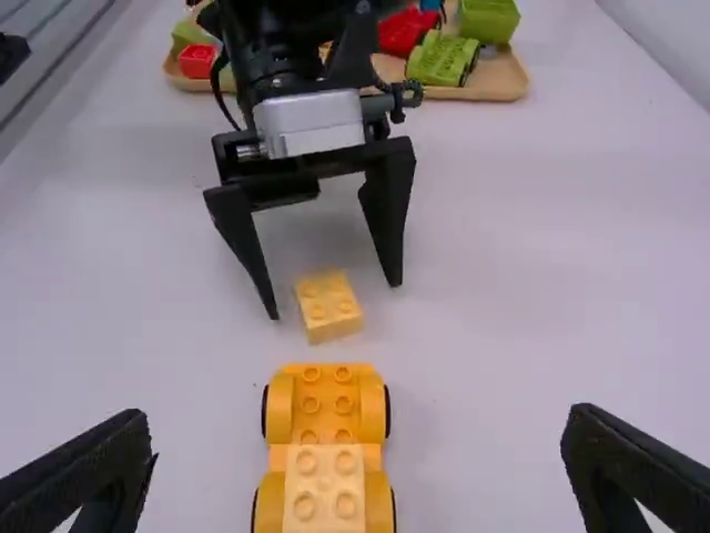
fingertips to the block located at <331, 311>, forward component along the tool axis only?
0.148 m
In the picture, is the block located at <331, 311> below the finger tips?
No
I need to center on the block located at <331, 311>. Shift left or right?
Left
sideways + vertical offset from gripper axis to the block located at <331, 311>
0.016 m to the left / 0.059 m down
